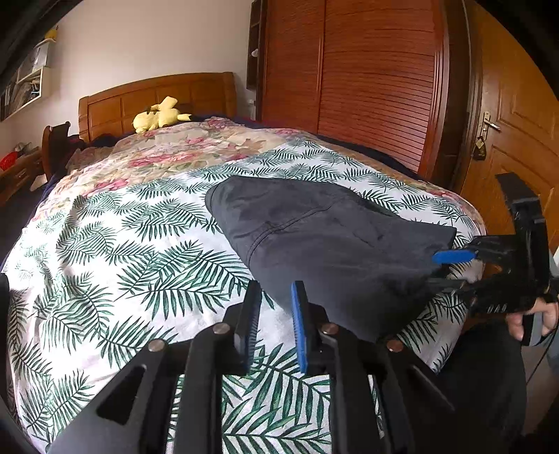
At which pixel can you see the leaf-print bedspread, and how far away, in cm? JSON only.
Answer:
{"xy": [140, 251], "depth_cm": 32.7}

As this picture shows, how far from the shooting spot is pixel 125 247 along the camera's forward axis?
33.3 cm

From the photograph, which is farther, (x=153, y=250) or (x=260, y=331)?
(x=153, y=250)

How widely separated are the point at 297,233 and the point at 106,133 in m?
1.875

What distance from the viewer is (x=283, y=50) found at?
1.124m

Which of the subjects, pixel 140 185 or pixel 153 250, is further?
pixel 140 185

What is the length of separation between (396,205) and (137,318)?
1.839 feet

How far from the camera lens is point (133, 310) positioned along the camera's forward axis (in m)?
0.218

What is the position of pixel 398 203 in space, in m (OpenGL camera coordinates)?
(0.302, 0.071, -0.470)

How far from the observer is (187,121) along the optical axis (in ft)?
4.599

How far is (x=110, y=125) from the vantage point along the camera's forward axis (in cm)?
119.2

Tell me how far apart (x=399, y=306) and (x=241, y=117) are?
2.132 metres

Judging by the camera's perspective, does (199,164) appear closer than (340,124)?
Yes

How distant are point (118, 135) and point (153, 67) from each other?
0.673 meters

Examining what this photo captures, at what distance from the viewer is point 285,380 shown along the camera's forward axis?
0.165 metres

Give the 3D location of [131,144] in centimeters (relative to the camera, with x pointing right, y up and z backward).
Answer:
(-98.4, 60.0, -112.3)

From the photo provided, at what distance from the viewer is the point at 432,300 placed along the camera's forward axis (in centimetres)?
23.5

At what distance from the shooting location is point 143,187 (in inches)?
21.86
